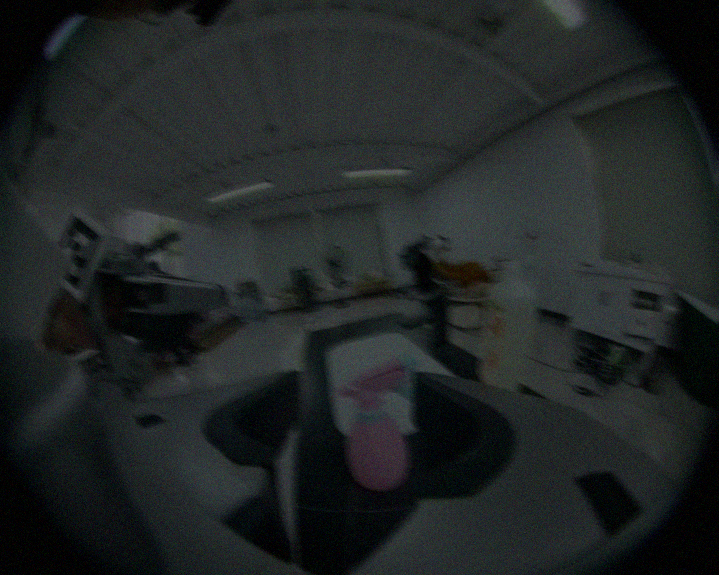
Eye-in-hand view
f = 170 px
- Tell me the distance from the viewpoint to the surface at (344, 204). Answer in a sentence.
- Seen from the camera, the surface at (344, 204) lies at a depth of 3.83 m.
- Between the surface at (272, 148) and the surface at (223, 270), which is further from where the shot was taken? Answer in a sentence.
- Comparing the surface at (223, 270) with the surface at (272, 148), the object at greater depth is the surface at (223, 270).
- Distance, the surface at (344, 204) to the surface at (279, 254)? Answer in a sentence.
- The 3D distance between the surface at (344, 204) and the surface at (279, 254) comes to 1.95 m.
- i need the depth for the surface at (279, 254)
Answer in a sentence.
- The camera is separated from the surface at (279, 254) by 3.76 m.
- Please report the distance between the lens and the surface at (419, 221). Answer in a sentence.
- The z-distance from the camera to the surface at (419, 221) is 4.13 m.
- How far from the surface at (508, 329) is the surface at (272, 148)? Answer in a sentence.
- The actual distance between the surface at (272, 148) and the surface at (508, 329) is close to 2.88 m.
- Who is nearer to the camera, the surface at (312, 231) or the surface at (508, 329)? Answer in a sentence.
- Between the surface at (508, 329) and the surface at (312, 231), the nearer to the camera turns out to be the surface at (508, 329).
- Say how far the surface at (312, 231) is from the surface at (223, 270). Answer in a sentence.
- The estimated distance from the surface at (223, 270) to the surface at (312, 231) is 2.39 m.
